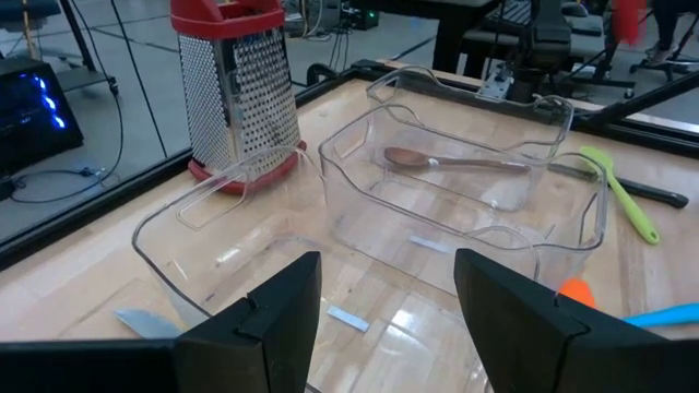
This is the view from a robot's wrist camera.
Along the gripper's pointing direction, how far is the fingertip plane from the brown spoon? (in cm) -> 43.3
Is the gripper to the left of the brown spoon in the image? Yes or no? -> Yes.
